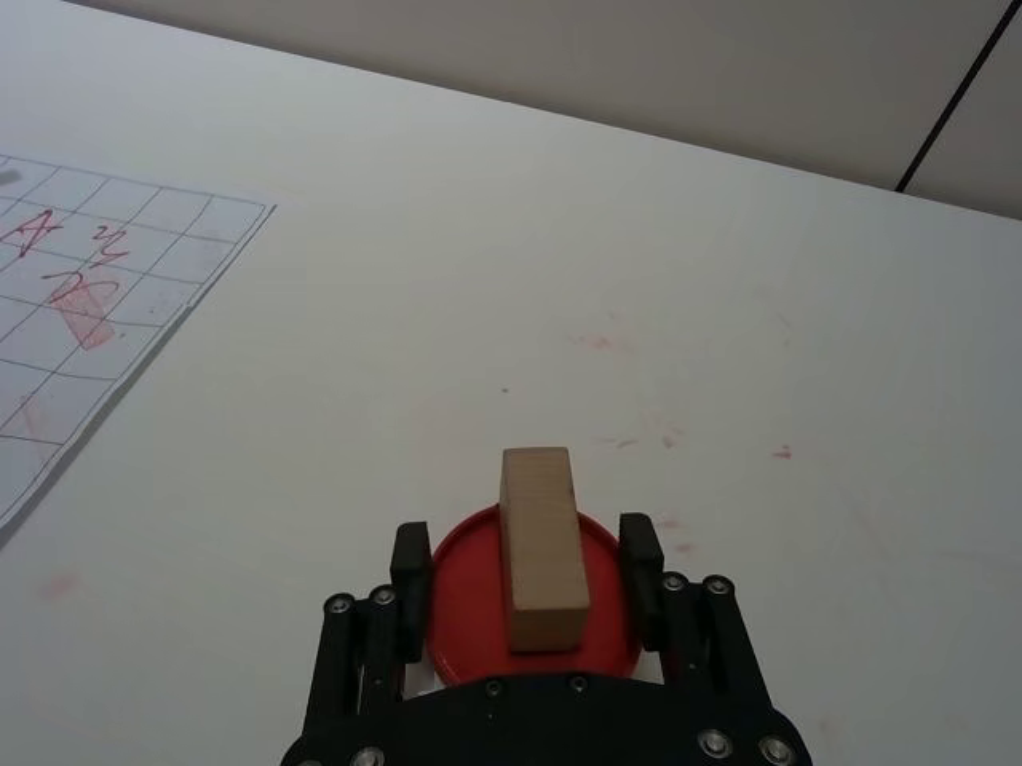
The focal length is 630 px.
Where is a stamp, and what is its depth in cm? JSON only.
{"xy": [542, 551], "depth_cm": 15.4}
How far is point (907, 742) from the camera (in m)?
0.174
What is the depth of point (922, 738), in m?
0.175
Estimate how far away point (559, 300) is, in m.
0.285
